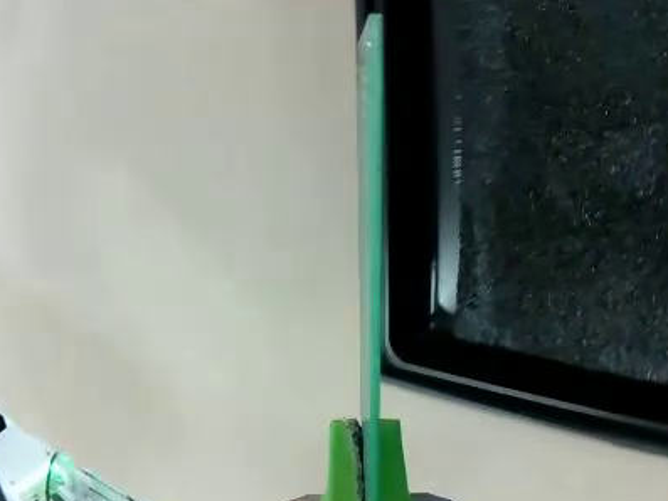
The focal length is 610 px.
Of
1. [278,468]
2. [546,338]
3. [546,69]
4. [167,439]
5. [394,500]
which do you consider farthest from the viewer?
[167,439]

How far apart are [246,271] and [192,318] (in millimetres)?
56

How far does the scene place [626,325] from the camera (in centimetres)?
17.6

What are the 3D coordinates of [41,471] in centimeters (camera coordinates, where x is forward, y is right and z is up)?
(80.5, -44.9, -32.9)

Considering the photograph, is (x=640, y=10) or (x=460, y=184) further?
(x=460, y=184)

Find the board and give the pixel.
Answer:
(369,263)

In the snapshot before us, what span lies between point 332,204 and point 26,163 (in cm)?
26.9

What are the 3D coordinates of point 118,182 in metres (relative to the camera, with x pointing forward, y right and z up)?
(0.336, -0.125, 0.041)

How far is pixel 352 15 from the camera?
0.23m

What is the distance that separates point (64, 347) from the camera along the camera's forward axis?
0.43 metres

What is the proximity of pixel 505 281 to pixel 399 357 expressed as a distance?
47 millimetres

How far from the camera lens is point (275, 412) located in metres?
0.31

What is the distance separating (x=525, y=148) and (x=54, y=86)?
0.30m

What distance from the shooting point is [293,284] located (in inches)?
10.90

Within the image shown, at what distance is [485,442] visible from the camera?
0.777 feet

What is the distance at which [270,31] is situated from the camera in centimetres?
24.8

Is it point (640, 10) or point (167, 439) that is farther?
point (167, 439)

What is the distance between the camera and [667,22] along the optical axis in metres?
0.15
